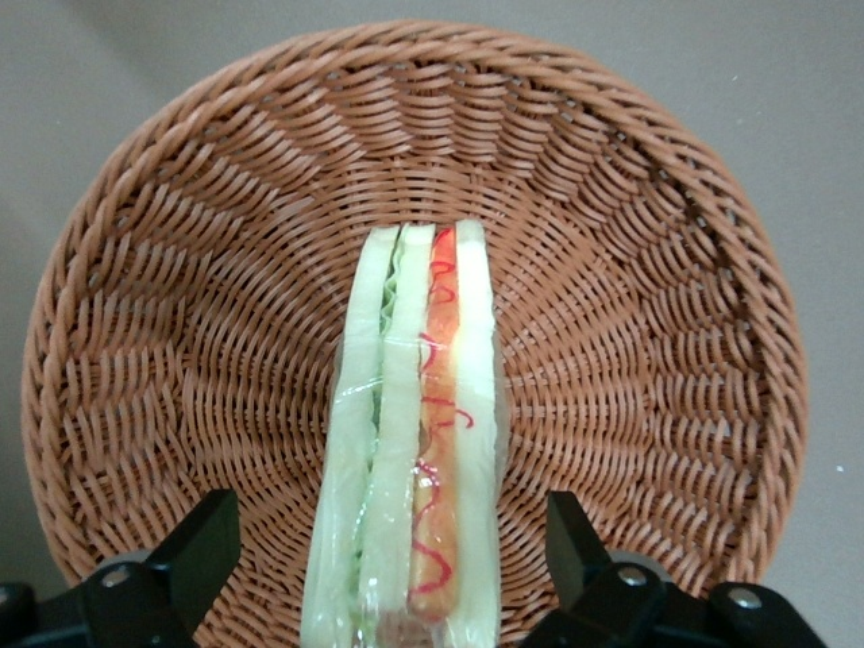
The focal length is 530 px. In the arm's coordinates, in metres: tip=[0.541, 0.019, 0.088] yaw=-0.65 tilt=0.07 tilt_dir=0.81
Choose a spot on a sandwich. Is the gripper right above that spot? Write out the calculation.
Sandwich: pixel (413, 447)
Spot straight below the gripper: (396, 498)
Error right in the picture ≈ 0.005 m
Error up in the picture ≈ 0.020 m
Picture right, in the arm's axes = (cos(yaw), sin(yaw)) = (cos(-0.65), sin(-0.65)) = (0.796, -0.605)
Picture up, in the arm's axes = (-sin(yaw), cos(yaw)) = (0.605, 0.796)
Move = error right · picture right + error up · picture up = 0.005 · (0.796, -0.605) + 0.020 · (0.605, 0.796) = (0.016, 0.013) m
New position = tip + move = (0.541, 0.019) + (0.016, 0.013) = (0.557, 0.032) m
Length of the move = √(0.016² + 0.013²) = 0.021 m
Lined up (within 0.02 m)? 0.021 ≥ 0.02, so no
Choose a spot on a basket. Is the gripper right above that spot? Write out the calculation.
Basket: pixel (203, 309)
Spot straight below the gripper: (396, 498)
Error right in the picture ≈ -0.091 m
Error up in the picture ≈ 0.055 m
Picture right, in the arm's axes = (cos(yaw), sin(yaw)) = (cos(-0.65), sin(-0.65)) = (0.796, -0.605)
Picture up, in the arm's axes = (-sin(yaw), cos(yaw)) = (0.605, 0.796)
Move = error right · picture right + error up · picture up = -0.091 · (0.796, -0.605) + 0.055 · (0.605, 0.796) = (-0.039, 0.099) m
New position = tip + move = (0.541, 0.019) + (-0.039, 0.099) = (0.502, 0.118) m
Length of the move = √((-0.039)² + 0.099²) = 0.106 m
Lined up (within 0.02 m)? 0.106 ≥ 0.02, so no
